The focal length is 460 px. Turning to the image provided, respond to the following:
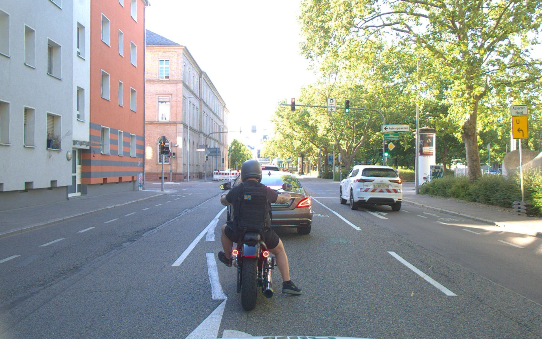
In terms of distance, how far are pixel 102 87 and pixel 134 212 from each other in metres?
10.8

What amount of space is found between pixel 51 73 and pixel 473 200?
18.5m

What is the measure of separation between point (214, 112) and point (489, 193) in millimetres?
59392

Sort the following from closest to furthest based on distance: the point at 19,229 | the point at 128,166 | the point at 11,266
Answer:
the point at 11,266 → the point at 19,229 → the point at 128,166

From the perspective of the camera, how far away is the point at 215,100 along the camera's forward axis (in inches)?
3007

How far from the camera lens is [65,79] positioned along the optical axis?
19.0 m

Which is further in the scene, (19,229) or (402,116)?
(402,116)

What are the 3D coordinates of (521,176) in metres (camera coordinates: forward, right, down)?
(16.08, 8.68, 0.34)

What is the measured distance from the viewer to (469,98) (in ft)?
65.9

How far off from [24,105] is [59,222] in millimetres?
4836

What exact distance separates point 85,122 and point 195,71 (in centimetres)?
3697

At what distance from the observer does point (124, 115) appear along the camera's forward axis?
27.0 m

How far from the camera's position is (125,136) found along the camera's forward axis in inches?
1065

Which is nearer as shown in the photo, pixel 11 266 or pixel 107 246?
pixel 11 266

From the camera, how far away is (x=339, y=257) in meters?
7.87

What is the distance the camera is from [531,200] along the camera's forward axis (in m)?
14.8

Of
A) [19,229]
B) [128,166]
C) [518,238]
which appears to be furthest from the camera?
[128,166]

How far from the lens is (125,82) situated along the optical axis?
88.5 ft

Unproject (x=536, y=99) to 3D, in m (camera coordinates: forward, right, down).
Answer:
(20.53, 11.77, -2.89)

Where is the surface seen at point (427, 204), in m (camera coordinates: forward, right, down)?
(20.15, 6.72, 1.57)

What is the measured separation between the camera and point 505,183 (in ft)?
55.8

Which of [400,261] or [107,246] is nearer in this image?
[400,261]

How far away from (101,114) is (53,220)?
10.8 m
